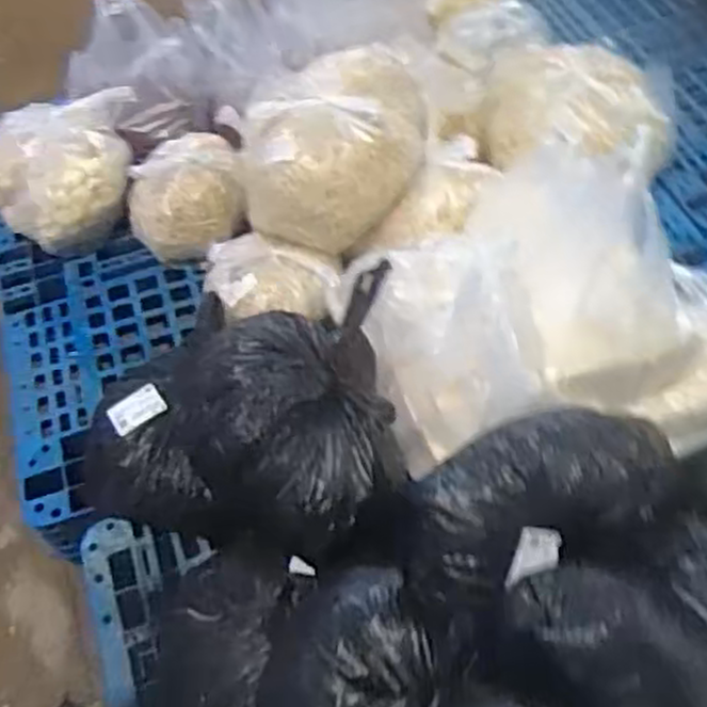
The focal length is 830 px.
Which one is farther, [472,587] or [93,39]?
[93,39]

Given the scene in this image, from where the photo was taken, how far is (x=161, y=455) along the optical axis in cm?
115.2

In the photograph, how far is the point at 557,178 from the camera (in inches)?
43.28

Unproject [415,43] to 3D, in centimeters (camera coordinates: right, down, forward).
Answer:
(11.4, -57.6, 150.7)

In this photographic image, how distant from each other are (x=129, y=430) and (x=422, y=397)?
0.412 m

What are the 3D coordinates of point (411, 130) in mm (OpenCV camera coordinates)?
(91, -351, 1286)

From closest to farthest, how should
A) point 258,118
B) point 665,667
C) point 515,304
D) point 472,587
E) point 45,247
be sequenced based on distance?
point 665,667
point 472,587
point 515,304
point 258,118
point 45,247

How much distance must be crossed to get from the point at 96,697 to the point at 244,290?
63.6cm

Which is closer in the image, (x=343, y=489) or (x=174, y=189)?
(x=343, y=489)

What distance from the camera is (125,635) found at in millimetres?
1141

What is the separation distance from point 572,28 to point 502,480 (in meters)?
1.385

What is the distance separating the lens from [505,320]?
96.2 cm

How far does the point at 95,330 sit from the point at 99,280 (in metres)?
0.104

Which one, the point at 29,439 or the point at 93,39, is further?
the point at 93,39

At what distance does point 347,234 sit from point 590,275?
45.8cm

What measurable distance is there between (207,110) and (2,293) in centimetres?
50.5

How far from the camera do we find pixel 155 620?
1.148m

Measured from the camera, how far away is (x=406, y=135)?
4.203ft

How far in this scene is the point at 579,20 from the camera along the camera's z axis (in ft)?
6.088

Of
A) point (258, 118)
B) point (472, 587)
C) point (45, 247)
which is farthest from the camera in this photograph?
point (45, 247)

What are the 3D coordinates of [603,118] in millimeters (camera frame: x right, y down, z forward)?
(427, -402, 1385)

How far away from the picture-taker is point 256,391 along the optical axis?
1002mm

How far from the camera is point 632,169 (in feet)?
2.990
